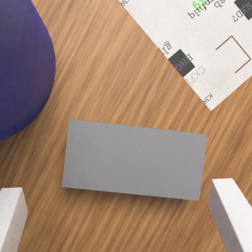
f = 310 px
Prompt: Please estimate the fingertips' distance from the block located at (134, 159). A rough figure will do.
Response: About 5 centimetres from the block located at (134, 159).

